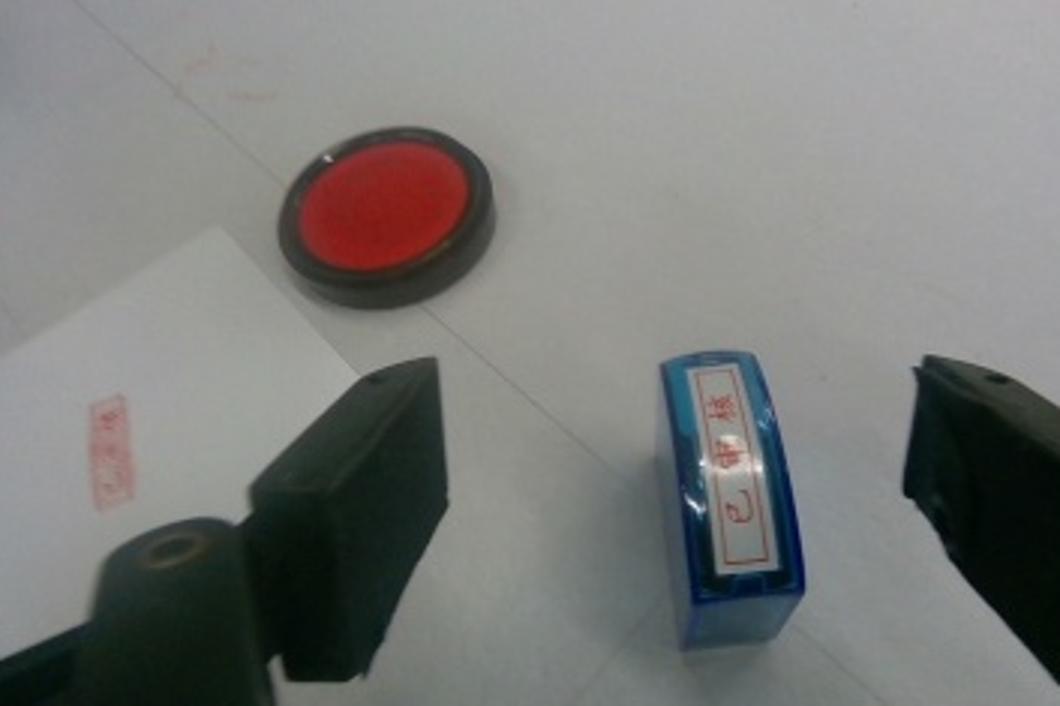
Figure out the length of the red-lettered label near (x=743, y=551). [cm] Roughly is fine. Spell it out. Four centimetres.
